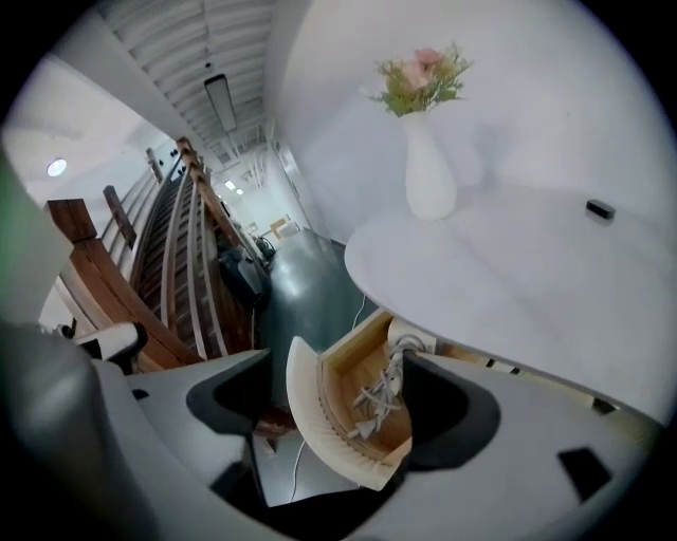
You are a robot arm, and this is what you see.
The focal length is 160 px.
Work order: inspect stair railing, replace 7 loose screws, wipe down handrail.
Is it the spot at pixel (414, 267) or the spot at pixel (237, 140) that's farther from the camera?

The spot at pixel (237, 140), it's more distant.

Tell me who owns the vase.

The photo can't show that.

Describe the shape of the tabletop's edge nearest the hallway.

Rounded, curving outward.

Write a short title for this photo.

Open Drawer Beside an Upstairs Hallway

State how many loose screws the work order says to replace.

The work order says to replace 7 loose screws.

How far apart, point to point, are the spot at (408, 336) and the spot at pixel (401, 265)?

~0.160 metres

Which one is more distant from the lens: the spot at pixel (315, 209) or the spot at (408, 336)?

The spot at pixel (315, 209) sits farther back.

